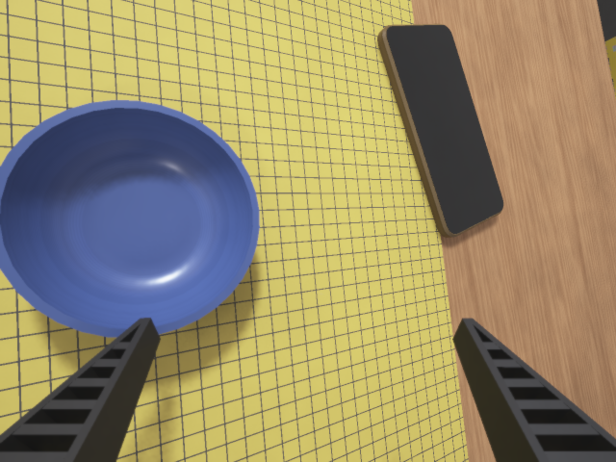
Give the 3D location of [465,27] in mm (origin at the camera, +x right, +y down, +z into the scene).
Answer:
(128, -165, 262)

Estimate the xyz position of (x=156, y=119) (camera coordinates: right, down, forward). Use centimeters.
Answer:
(-6.0, -4.4, 12.8)

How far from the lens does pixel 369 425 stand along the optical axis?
181 millimetres

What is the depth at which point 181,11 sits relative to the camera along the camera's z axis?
15.8 cm

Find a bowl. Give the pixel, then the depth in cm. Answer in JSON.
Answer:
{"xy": [125, 218], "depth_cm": 13.4}

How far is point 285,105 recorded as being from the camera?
0.586 ft

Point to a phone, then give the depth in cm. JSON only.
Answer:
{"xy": [441, 125], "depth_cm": 22.3}

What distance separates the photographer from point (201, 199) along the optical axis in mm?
148

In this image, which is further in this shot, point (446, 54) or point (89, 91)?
point (446, 54)

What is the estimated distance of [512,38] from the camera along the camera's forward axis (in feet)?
0.959

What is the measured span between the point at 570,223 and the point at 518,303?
11.4 centimetres

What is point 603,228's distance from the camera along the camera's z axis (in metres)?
0.334

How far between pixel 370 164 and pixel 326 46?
0.248 feet

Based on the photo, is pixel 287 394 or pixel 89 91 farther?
pixel 287 394

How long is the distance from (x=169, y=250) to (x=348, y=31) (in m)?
0.173

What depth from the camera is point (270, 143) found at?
0.565 ft

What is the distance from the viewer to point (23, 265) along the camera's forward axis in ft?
0.343

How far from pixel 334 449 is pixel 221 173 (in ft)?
0.499

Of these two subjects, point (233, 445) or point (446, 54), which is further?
point (446, 54)
